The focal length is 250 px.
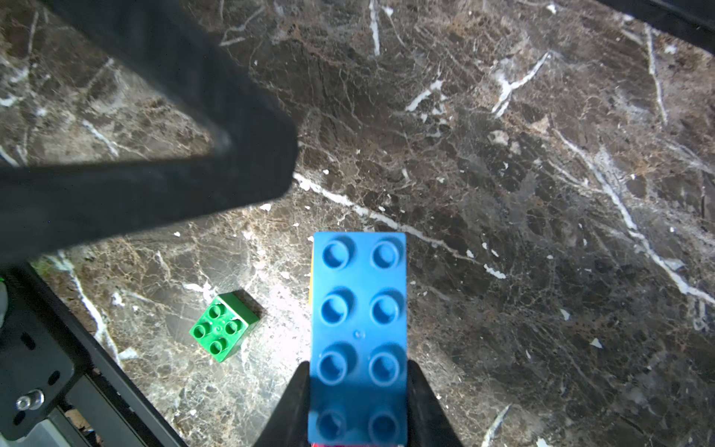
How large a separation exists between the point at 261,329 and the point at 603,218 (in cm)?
28.0

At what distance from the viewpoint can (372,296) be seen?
0.262 ft

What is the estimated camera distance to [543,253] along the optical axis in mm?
196

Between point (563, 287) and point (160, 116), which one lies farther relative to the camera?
point (160, 116)

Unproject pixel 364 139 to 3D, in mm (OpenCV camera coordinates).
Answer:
(8, -71, 212)

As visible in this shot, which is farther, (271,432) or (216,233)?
(216,233)

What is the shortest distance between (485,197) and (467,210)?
1.7 centimetres

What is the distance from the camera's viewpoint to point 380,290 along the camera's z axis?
3.14 inches

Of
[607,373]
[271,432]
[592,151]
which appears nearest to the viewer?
[271,432]

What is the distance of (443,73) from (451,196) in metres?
0.102

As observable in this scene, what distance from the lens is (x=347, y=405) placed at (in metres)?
0.076

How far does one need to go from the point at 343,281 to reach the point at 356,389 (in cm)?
3.0

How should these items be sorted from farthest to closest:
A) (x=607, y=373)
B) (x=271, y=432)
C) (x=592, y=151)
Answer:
1. (x=592, y=151)
2. (x=607, y=373)
3. (x=271, y=432)

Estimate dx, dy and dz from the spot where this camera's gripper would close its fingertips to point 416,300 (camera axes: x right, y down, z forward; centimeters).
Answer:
(4.8, 0.0, 9.9)

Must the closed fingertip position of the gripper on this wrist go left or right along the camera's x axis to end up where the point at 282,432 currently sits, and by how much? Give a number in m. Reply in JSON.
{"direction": "left", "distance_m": 0.018}

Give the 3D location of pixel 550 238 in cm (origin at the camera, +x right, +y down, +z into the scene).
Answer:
(15.4, 0.7, 19.7)

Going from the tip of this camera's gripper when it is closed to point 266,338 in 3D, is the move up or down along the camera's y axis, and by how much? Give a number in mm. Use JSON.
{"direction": "down", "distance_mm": 28}

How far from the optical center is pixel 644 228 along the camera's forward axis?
0.640 ft

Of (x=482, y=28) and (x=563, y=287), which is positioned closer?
(x=563, y=287)

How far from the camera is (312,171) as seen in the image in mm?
210

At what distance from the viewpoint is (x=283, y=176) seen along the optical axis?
5.0 centimetres

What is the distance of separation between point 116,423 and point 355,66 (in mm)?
328

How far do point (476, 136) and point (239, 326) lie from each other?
230 millimetres

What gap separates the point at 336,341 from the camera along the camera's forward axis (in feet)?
0.260

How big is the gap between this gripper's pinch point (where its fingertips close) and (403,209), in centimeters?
13.3

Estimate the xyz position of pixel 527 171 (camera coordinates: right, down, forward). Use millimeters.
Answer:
(141, -44, 204)

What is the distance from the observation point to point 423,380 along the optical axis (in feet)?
0.266
